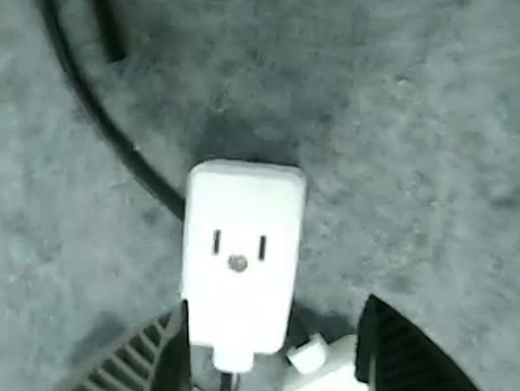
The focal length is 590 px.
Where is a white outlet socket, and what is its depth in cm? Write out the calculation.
Pixel: (241, 248)
Edge pixels: (182, 262), (295, 273)
Apparent span = √((295 − 182)² + (273 − 262)²) = 114 px
Actual span ≈ 3.2 cm
Depth = focal length × actual span / apparent span = 590 × 3.2 / 114 = 16.6 cm
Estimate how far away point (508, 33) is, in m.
0.144
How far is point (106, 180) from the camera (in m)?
0.179
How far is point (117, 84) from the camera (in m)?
0.166
